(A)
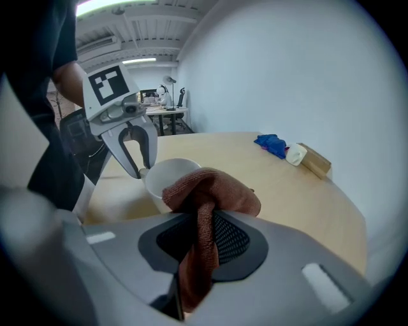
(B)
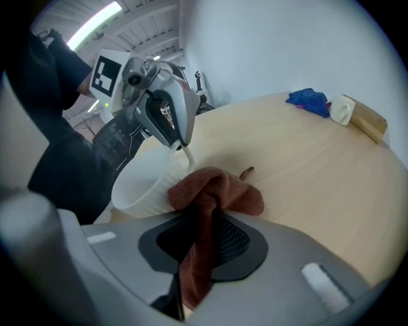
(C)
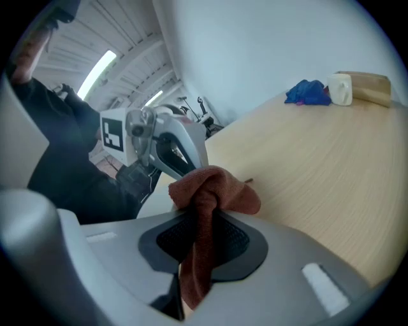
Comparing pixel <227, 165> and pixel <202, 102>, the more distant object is pixel <202, 102>.
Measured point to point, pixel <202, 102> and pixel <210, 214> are 378.3 cm apart.
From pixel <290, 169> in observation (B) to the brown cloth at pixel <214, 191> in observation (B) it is 15.3 cm.
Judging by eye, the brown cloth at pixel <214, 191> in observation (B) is 10.4 cm from the camera.
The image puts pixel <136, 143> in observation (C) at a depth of 13.7 cm.
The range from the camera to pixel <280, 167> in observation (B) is 15.3 cm.
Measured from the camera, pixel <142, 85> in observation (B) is 10.1 cm away.
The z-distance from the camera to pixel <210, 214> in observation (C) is 9.9 cm.
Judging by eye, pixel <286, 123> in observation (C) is 22.9 cm from the camera.
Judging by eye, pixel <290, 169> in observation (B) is 14.2 cm from the camera.
